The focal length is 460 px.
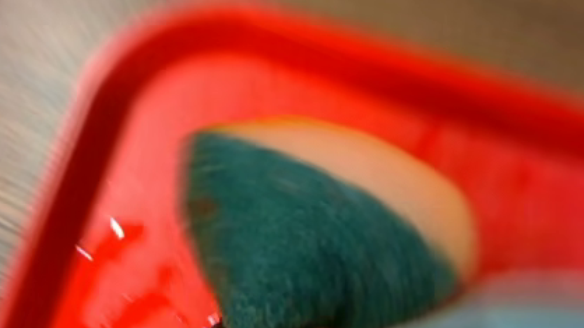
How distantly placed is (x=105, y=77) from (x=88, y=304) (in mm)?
78

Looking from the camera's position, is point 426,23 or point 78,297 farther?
point 426,23

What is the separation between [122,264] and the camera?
5.93 inches

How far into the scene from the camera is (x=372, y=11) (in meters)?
0.17

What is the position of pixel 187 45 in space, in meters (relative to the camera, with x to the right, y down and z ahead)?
(-0.037, -0.042, 0.160)

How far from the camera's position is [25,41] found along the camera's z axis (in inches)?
6.50

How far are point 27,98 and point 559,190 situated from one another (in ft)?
0.64

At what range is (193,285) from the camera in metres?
0.15

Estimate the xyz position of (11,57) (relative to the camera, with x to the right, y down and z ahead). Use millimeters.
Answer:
(-105, -40, 164)

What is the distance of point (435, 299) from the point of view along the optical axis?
15.6 centimetres

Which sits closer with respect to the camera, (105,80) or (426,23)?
(105,80)

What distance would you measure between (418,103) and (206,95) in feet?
0.25

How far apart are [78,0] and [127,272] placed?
0.10 m

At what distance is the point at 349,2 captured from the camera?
17.5cm

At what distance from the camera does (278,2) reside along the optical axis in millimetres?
173

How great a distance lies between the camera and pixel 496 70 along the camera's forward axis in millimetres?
173

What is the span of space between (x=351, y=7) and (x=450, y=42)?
0.04 meters

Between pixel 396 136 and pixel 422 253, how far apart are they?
0.04m

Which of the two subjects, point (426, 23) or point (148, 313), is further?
point (426, 23)

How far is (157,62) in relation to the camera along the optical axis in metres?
0.16

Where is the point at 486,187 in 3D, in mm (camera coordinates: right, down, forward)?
(67, 9, 163)
